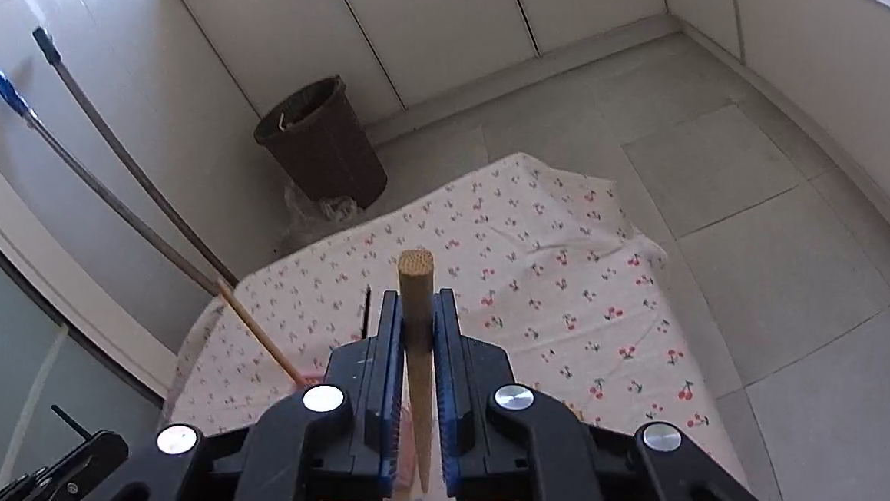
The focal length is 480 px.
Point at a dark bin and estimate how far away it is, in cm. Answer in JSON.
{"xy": [313, 136], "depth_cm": 105.3}
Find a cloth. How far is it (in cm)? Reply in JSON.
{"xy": [540, 257], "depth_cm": 47.5}
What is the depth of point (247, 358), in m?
0.563
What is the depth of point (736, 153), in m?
0.773
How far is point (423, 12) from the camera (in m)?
1.153
